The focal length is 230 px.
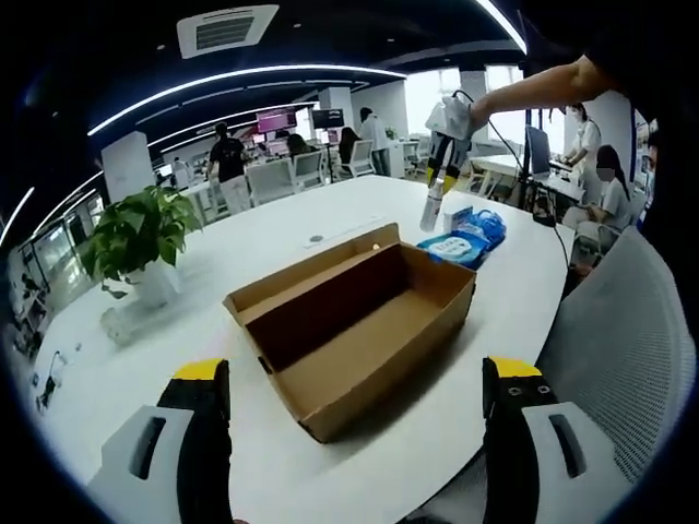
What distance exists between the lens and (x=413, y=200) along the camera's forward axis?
87.3 cm

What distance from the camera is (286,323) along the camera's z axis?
11.82 inches

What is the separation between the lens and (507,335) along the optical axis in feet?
0.971

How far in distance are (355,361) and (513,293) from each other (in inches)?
12.87

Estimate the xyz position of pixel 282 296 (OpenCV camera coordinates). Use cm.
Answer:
(-13.9, 6.9, 40.9)

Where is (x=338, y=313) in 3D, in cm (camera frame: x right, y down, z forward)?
(-3.0, 8.6, 35.5)

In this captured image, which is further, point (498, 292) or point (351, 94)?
point (351, 94)

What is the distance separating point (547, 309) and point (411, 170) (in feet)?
15.683

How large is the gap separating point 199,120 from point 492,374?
7.183 m

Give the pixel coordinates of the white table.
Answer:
(164, 360)

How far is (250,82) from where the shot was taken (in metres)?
3.658

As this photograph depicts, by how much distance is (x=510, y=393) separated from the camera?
0.064m

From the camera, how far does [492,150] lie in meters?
3.738

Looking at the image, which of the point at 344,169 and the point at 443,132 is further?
the point at 344,169

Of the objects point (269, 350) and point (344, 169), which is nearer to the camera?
point (269, 350)

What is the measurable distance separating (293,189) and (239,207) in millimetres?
885

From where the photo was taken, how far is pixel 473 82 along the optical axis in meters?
3.401

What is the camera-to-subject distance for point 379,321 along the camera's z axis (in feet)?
1.189
